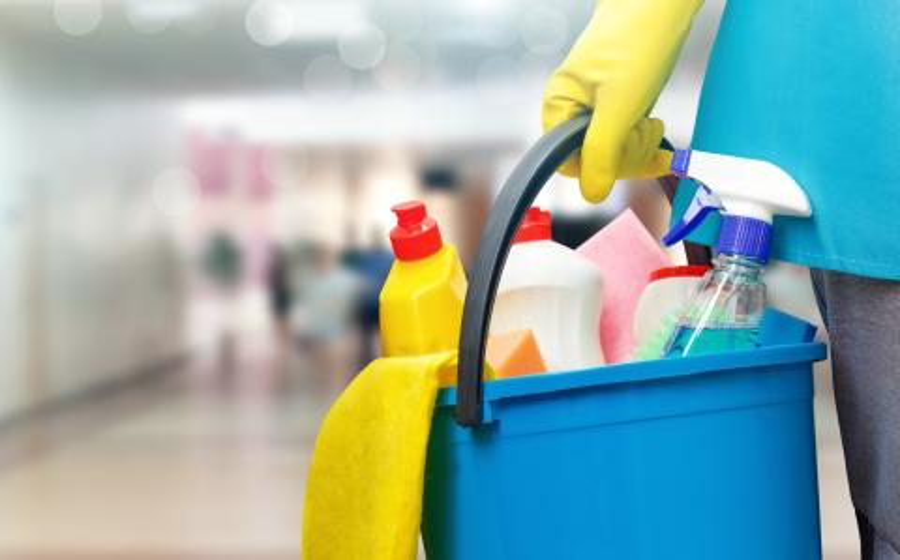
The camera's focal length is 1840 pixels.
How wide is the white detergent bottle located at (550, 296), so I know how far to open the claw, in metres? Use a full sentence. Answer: The white detergent bottle located at (550, 296) is roughly 0.10m across.
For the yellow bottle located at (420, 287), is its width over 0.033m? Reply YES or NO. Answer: YES
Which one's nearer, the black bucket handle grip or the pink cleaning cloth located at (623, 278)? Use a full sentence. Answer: In this photo, of the black bucket handle grip and the pink cleaning cloth located at (623, 278), the one closer to the camera is the black bucket handle grip.
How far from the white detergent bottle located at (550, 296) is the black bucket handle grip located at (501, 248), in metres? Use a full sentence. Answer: From the black bucket handle grip located at (501, 248) to the white detergent bottle located at (550, 296) it is 0.20m.
